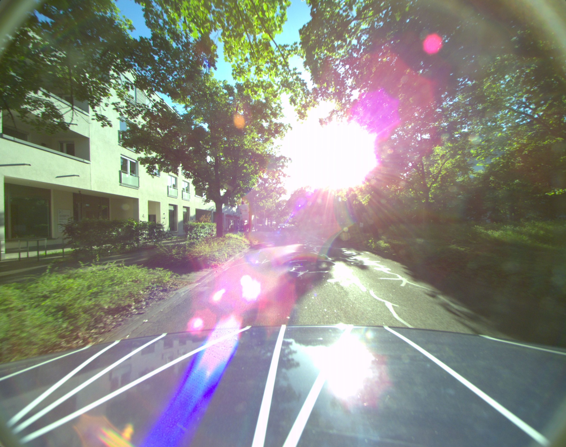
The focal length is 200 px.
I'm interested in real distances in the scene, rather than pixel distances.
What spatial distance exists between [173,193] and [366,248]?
19.7 metres

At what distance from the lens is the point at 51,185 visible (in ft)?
33.6

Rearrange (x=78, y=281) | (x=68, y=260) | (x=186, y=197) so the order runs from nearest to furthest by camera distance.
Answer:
(x=78, y=281) → (x=68, y=260) → (x=186, y=197)

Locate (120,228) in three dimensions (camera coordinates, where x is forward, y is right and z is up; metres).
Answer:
(9.47, -7.78, -0.13)

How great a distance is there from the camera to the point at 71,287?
426 centimetres

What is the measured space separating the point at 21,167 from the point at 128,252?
566 cm

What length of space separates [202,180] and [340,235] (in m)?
15.2

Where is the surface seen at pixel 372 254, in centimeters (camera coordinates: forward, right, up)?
(1053, 470, -153)

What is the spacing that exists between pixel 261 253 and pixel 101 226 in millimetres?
7330

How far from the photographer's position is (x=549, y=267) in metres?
4.97

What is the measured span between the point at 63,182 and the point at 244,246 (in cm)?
1028

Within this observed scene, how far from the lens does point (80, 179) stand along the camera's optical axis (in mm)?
11633

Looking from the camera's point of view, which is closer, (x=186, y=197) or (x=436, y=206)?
(x=186, y=197)

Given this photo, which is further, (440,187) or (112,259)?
(440,187)

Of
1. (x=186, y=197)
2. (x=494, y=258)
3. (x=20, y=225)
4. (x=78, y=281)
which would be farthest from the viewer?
(x=186, y=197)

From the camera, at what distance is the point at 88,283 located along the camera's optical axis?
4579 mm

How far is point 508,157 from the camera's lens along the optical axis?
13.5 m

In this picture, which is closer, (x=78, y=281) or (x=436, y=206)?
(x=78, y=281)

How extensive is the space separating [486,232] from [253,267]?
14.4 m

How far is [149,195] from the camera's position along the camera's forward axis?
691 inches

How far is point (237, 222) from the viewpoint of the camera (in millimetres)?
48753

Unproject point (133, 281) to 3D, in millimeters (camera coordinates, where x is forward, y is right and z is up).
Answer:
(3960, -3007, -1102)

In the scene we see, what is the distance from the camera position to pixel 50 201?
12180 millimetres
